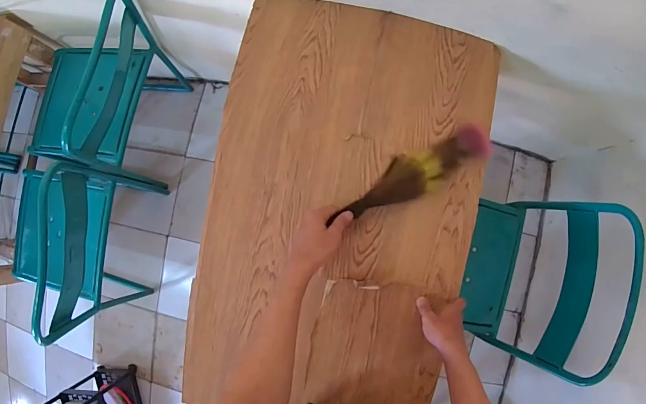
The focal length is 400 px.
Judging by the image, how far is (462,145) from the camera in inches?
25.41

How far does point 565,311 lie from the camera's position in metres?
0.700

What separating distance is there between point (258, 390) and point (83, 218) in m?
0.660

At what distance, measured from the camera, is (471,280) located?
926mm

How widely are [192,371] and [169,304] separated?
768mm

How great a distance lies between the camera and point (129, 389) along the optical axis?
1303 millimetres

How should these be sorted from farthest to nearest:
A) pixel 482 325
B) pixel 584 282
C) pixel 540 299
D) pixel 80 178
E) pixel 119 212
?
pixel 119 212, pixel 540 299, pixel 482 325, pixel 80 178, pixel 584 282

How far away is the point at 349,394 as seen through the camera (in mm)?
654

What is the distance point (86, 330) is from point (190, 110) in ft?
3.218

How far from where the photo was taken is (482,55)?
68.6 centimetres

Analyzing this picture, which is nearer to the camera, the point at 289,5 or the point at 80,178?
the point at 289,5

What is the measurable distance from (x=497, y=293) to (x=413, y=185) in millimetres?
464

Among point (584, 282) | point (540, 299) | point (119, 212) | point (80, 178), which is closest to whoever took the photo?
point (584, 282)

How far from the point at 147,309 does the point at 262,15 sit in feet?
3.745

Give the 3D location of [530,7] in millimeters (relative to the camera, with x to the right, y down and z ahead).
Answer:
(328, -338, 531)

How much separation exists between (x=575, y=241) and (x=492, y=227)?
24.5cm

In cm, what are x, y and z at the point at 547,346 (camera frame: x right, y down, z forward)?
(48.2, 29.8, 70.4)

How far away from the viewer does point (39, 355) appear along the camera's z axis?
138.3 cm

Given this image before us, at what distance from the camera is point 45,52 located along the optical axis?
3.315ft

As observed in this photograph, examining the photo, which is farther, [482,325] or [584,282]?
[482,325]

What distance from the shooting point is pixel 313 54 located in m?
0.697

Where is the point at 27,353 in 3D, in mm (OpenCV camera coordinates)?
(-1435, 642, 1385)
